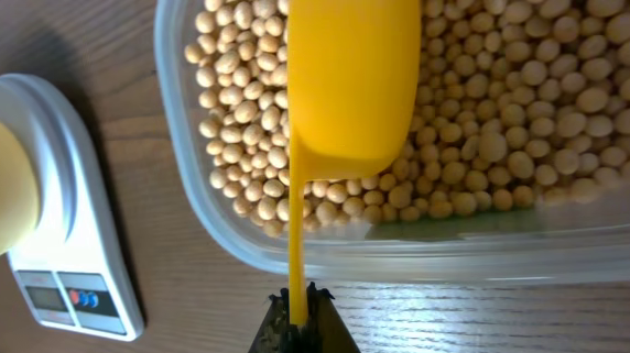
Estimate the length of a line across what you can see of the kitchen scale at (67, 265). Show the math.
Actual size ~ 21.6 cm
Opposite edges: (10, 74), (91, 334)
Size in the image = sqrt((91 - 10)**2 + (334 - 74)**2) = 272 px
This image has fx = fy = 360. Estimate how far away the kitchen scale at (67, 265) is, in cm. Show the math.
Distance = focal length * actual size / size in the image = 360 * 21.6 / 272 = 28.6 cm
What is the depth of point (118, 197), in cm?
27.1
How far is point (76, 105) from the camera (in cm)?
27.3
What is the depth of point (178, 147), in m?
0.13
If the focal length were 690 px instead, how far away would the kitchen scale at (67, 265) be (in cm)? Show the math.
Distance = focal length * actual size / size in the image = 690 * 21.6 / 272 = 54.8 cm
